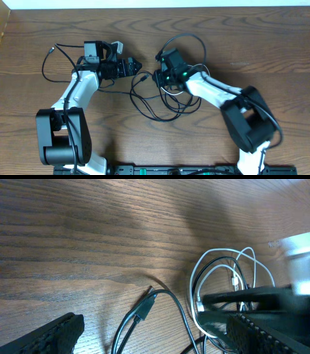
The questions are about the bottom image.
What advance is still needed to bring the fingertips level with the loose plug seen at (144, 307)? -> 7.7 cm
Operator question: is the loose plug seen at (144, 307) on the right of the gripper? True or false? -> False
